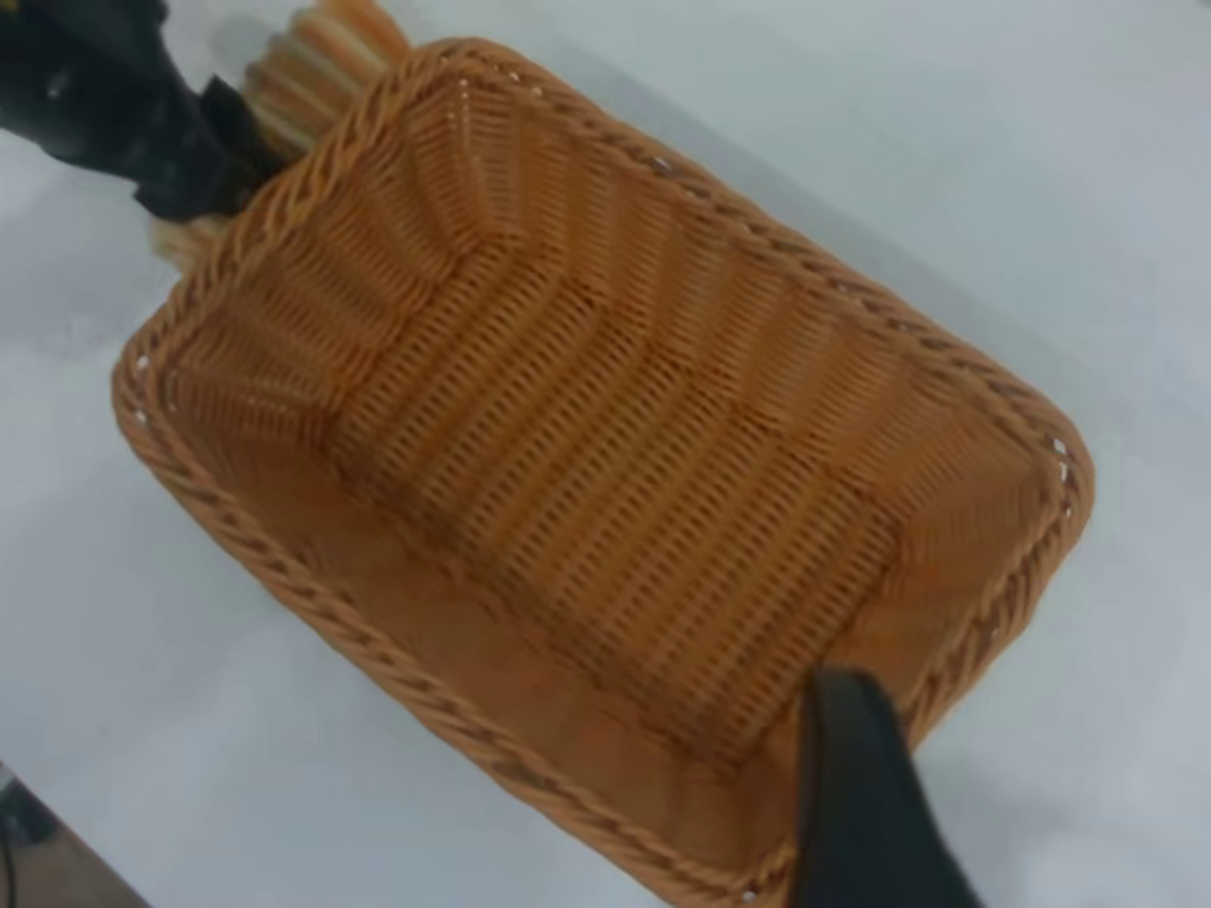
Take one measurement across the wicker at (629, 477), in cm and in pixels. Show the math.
True size ~ 28.7 cm
Opposite edges: (266, 187), (934, 721)
Apparent size = sqrt((934 - 266)**2 + (721 - 187)**2) = 855 px
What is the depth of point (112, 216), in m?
0.527
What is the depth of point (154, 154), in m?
0.410
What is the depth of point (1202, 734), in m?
0.421
